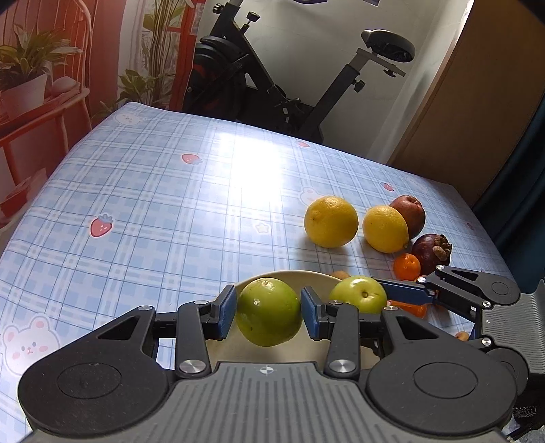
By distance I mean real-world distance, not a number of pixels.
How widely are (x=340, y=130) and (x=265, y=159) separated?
91.2cm

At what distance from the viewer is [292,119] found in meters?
0.87

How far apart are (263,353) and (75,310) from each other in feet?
0.48

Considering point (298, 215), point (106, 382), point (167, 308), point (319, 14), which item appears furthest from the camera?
point (319, 14)

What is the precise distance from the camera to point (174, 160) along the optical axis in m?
0.29

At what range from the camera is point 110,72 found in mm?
507

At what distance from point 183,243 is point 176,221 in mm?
27

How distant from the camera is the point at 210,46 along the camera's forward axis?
80.4 cm

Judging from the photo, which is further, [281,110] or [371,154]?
[371,154]

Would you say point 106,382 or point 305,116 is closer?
point 106,382

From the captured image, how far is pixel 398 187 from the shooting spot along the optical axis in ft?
1.40

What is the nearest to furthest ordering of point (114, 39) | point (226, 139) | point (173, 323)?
point (173, 323), point (226, 139), point (114, 39)

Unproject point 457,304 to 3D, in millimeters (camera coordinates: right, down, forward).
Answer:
(132, 53, 141)

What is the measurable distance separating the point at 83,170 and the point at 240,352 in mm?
265

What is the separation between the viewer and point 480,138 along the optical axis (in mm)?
465

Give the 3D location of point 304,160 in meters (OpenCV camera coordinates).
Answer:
(0.052, -0.107, 0.381)

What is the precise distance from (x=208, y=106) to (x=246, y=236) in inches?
37.41

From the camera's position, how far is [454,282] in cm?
16.5

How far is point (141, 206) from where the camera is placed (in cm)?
22.9

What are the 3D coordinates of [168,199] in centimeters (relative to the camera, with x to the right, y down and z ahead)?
(-10.4, -3.2, 24.6)

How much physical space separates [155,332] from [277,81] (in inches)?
48.56

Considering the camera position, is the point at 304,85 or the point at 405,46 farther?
the point at 304,85

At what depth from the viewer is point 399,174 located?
0.48 metres
